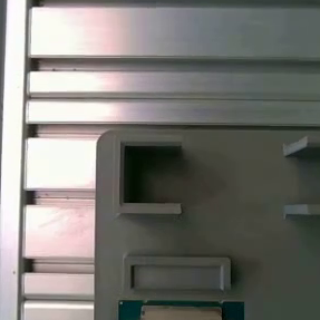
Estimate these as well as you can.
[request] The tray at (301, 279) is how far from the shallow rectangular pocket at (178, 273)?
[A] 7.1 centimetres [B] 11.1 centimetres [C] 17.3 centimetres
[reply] A
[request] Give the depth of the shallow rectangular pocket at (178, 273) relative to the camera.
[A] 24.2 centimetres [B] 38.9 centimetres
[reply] A
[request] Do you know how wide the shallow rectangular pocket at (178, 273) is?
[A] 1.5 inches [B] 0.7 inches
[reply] B
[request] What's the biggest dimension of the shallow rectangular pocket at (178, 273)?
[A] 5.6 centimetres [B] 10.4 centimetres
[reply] A
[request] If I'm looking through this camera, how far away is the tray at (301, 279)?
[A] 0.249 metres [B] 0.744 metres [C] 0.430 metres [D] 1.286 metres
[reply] A
